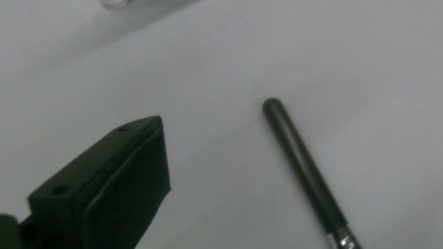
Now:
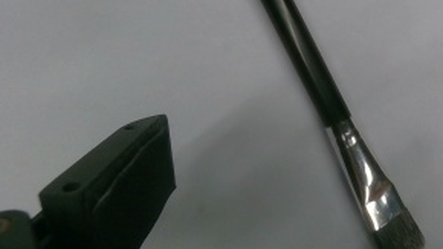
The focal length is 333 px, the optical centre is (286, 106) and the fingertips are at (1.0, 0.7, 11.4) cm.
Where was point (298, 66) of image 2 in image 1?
[302, 181]
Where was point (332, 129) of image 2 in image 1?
[332, 235]
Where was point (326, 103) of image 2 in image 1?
[326, 212]
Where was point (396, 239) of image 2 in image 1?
out of view
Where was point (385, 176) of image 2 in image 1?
out of view
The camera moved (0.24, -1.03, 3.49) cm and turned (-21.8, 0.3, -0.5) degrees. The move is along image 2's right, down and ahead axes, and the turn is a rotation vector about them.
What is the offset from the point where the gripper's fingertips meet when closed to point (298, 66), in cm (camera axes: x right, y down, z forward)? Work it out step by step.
Same point in image 1: (302, 181)
Lens distortion: small
With the camera's turn undone = (302, 181) rotated by (21.8, -0.3, 0.5) degrees = (300, 53)
Parallax in y = 53 - 66 = -13 px
Pixels from centre = 53 - 106 = -53 px
Depth = (focal length * move down - pixels from centre * move ahead) / parallax = (333 * (-1.03) - (-53) * 3.49) / (-13) = (-342.99 - (-184.97)) / (-13) = -158.02 / (-13) = 12.2 cm
Right of the camera = (x - centre x) * depth / focal length = (298 - 286) * 12.2 / 333 = 0.4 cm
Down from the camera = (y - centre y) * depth / focal length = (66 - 106) * 12.2 / 333 = -1.5 cm
Offset = (right, down, depth) - fingertips = (0.4, -1.5, 12.2) - (1.0, 0.7, 11.4) = (-0.6, -2.2, 0.8) cm
Would closing now pinch that exact spot? no
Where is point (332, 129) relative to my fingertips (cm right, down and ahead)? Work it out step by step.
Same point in image 1: (332, 235)
Lens distortion: small
With the camera's turn undone = (332, 235) rotated by (21.8, -0.3, 0.5) degrees = (327, 103)
Parallax in y = 103 - 129 = -26 px
Pixels from centre = 103 - 106 = -3 px
Depth = (focal length * move down - pixels from centre * move ahead) / parallax = (333 * (-1.03) - (-3) * 3.49) / (-26) = (-342.99 - (-10.47)) / (-26) = -332.52 / (-26) = 12.8 cm
Right of the camera = (x - centre x) * depth / focal length = (332 - 286) * 12.8 / 333 = 1.8 cm
Down from the camera = (y - centre y) * depth / focal length = (129 - 106) * 12.8 / 333 = 0.9 cm
Offset = (right, down, depth) - fingertips = (1.8, 0.9, 12.8) - (1.0, 0.7, 11.4) = (0.8, 0.2, 1.4) cm
Would closing now pinch that exact spot? maybe
